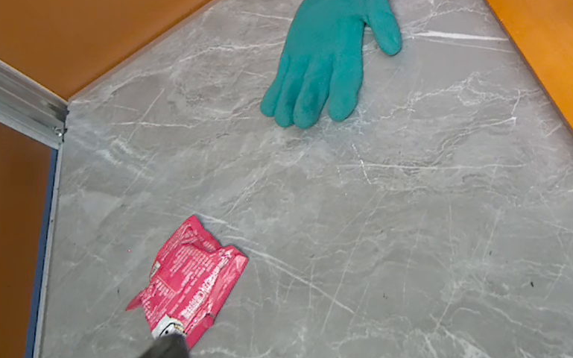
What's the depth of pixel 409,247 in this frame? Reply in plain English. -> 35.5 cm or so.
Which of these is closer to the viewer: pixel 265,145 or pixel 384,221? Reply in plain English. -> It's pixel 384,221.
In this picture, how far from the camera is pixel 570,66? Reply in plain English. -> Close to 30.3 cm.
